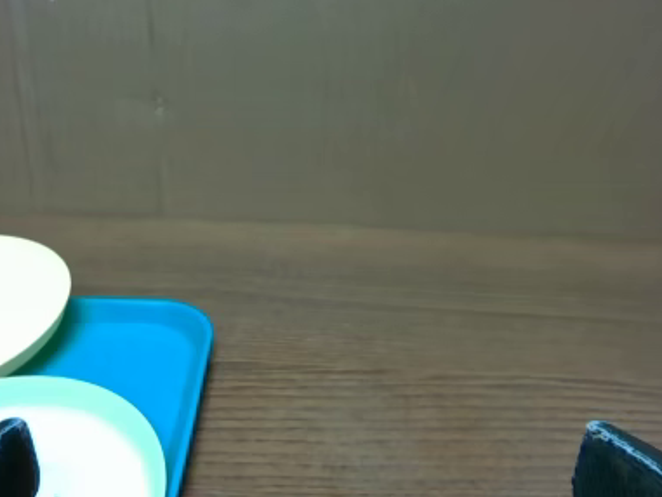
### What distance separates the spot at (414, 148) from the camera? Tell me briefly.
The camera sees the spot at (414, 148) at a depth of 0.598 metres.

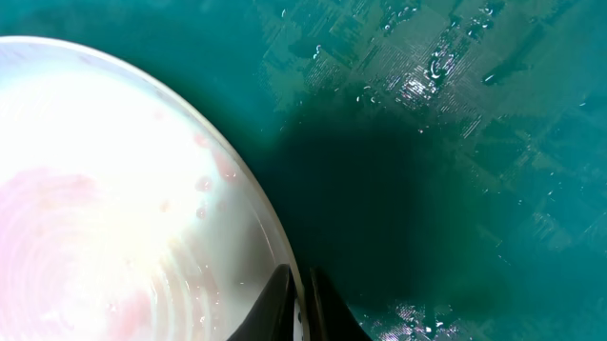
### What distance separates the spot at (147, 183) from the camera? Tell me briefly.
The camera sees the spot at (147, 183) at a depth of 0.106 metres.

